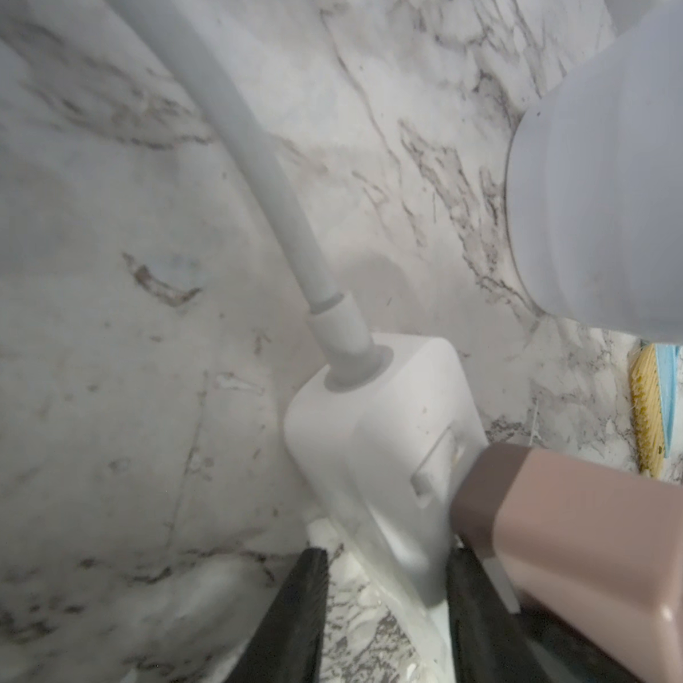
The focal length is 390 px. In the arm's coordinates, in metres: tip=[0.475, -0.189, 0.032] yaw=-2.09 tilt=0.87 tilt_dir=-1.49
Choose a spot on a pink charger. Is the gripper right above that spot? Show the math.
Pink charger: at (576, 530)
Spot straight below the gripper: (381, 563)
Offset right in the image ≈ 0.013 m
Offset up in the image ≈ 0.017 m
Image right, in the arm's axes = (cos(yaw), sin(yaw)) = (cos(-2.09), sin(-2.09)) = (-0.496, -0.868)
Image up, in the arm's axes = (-sin(yaw), cos(yaw)) = (0.868, -0.496)
Move = offset right × image right + offset up × image up = 0.013 × (-0.496, -0.868) + 0.017 × (0.868, -0.496) = (0.008, -0.020) m
Goal = tip + move = (0.475, -0.189) + (0.008, -0.020) = (0.483, -0.209) m
Distance to move = √(0.008² + (-0.020)²) = 0.022 m
Lined up (within 0.02 m)? 0.022 ≥ 0.02, so no
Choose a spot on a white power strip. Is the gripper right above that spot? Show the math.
White power strip: at (379, 448)
Spot straight below the gripper: (381, 563)
Offset right in the image ≈ -0.013 m
Offset up in the image ≈ 0.032 m
Image right, in the arm's axes = (cos(yaw), sin(yaw)) = (cos(-2.09), sin(-2.09)) = (-0.496, -0.868)
Image up, in the arm's axes = (-sin(yaw), cos(yaw)) = (0.868, -0.496)
Move = offset right × image right + offset up × image up = -0.013 × (-0.496, -0.868) + 0.032 × (0.868, -0.496) = (0.034, -0.005) m
Goal = tip + move = (0.475, -0.189) + (0.034, -0.005) = (0.509, -0.194) m
Distance to move = √(0.034² + (-0.005)²) = 0.034 m
Lined up (within 0.02 m)? 0.034 ≥ 0.02, so no
